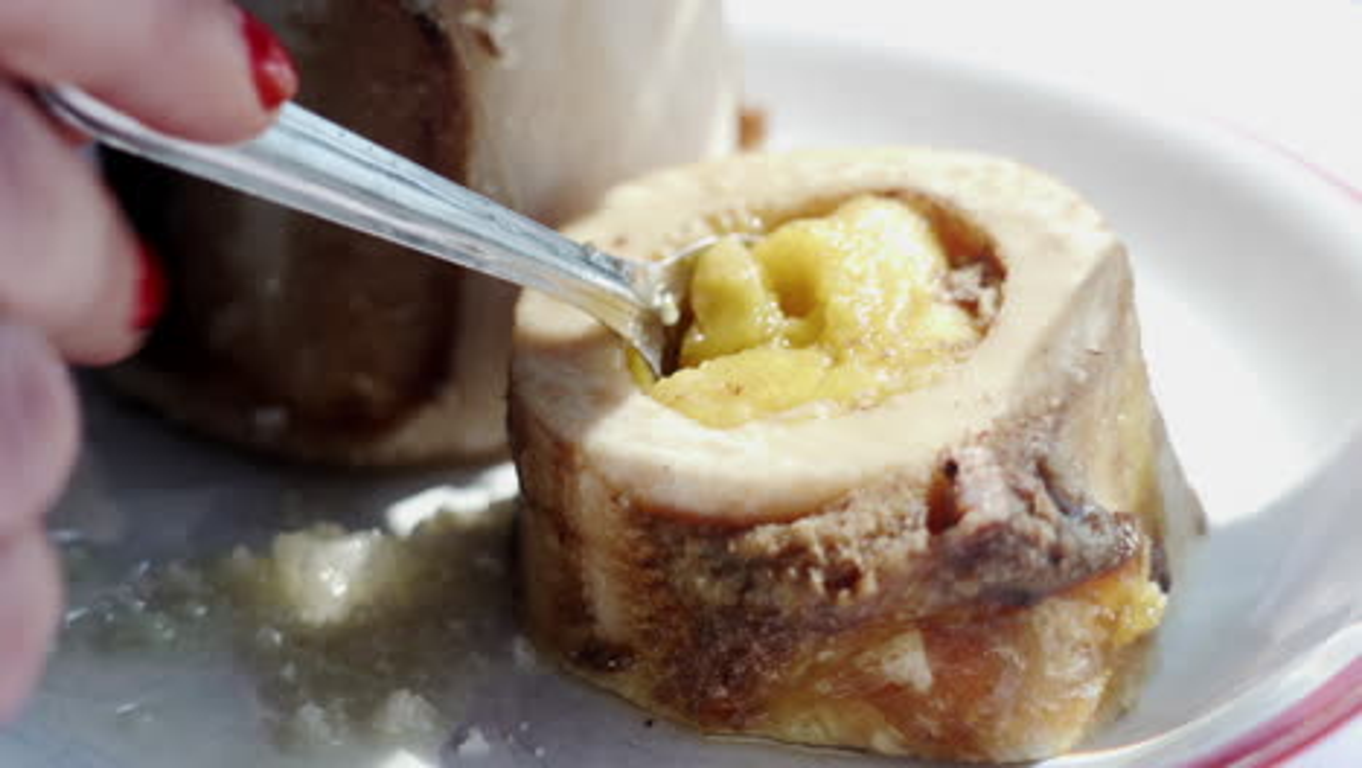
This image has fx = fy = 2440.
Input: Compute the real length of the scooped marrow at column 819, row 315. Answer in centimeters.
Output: I'd say 3.0 cm.
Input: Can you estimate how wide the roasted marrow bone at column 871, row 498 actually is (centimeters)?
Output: Looks like 5.3 cm.
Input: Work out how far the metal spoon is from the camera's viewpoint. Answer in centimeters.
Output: 19.5 cm or so.
